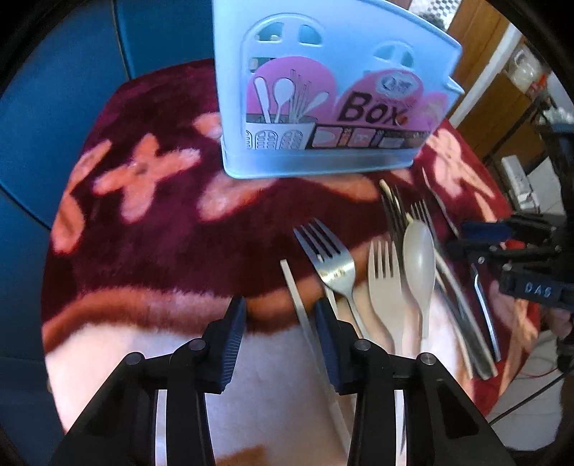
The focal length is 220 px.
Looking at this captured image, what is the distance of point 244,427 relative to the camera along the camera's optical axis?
0.090 metres

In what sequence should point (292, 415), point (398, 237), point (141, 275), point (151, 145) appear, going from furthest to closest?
point (151, 145) → point (398, 237) → point (141, 275) → point (292, 415)

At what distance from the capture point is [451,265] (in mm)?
145

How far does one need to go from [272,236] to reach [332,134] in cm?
8.0

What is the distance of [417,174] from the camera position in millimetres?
188

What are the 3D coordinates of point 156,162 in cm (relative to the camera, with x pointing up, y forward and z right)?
(7.1, 15.9, -10.8)

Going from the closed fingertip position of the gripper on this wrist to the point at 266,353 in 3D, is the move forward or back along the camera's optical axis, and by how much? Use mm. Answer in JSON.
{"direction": "back", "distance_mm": 21}

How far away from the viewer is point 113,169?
0.153 m

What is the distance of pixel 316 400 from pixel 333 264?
81mm

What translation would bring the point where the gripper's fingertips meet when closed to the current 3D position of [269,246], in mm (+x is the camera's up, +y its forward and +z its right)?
(34, 5, -7)

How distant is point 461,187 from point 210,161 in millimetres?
273

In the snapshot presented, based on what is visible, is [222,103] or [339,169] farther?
[339,169]

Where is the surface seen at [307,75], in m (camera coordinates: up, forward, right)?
(0.087, 0.089, 0.013)

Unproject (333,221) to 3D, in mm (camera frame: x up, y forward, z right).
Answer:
(16, 148, 35)

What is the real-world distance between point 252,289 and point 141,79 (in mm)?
370

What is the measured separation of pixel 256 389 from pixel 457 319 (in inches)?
6.15

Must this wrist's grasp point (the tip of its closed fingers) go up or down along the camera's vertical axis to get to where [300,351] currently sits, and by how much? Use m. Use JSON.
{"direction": "down", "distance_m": 0.023}

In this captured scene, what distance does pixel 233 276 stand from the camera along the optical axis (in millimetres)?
125

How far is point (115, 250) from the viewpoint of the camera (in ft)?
0.397

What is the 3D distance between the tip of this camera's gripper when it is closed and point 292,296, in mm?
12

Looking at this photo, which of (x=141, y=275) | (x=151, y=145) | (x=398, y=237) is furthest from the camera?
(x=151, y=145)

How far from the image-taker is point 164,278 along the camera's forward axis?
118mm

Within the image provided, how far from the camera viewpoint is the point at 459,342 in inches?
4.75

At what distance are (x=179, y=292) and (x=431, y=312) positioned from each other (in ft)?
0.550

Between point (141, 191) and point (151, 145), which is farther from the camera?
point (151, 145)

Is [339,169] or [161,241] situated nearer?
[161,241]

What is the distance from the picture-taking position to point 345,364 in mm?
68
